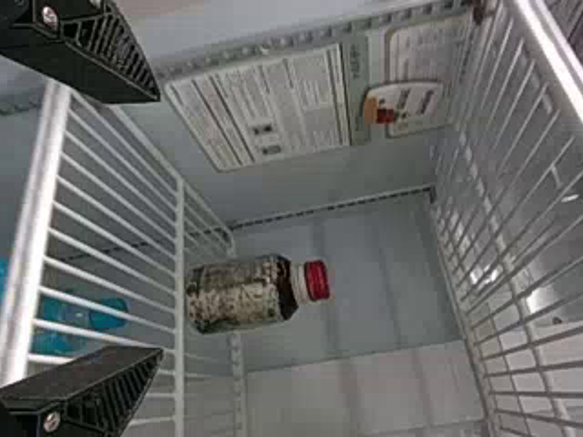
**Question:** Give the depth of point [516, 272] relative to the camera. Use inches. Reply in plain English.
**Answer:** Looks like 11.1 in.

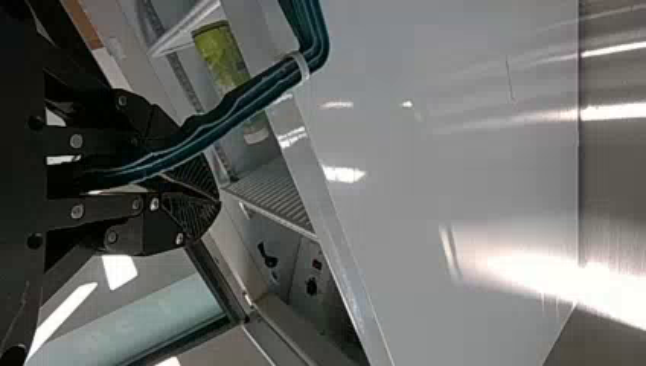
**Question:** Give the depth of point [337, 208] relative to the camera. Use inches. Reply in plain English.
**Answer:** Looks like 8.9 in.

